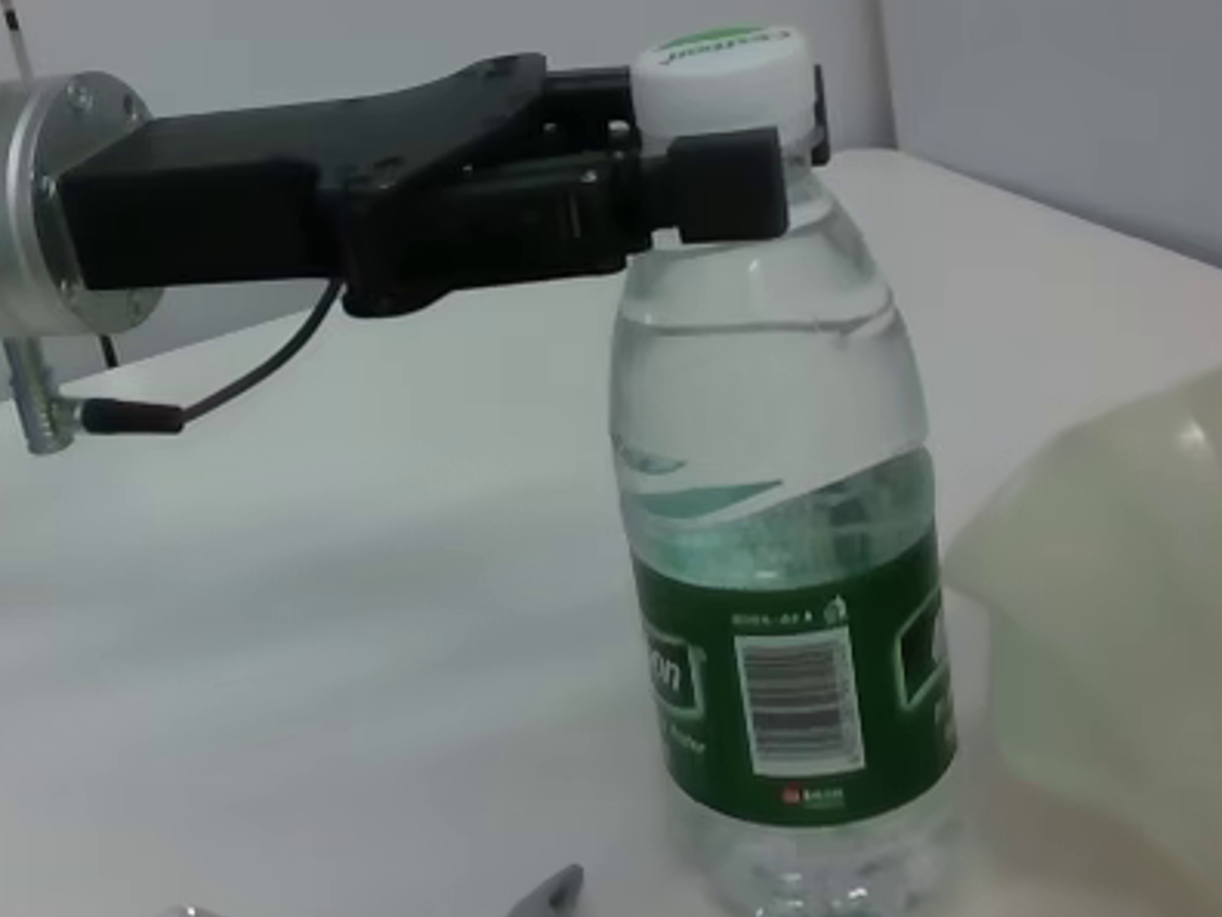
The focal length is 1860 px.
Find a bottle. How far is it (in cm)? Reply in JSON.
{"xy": [773, 464], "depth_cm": 34.2}
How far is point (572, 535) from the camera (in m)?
0.559
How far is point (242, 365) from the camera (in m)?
0.749
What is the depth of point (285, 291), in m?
0.811
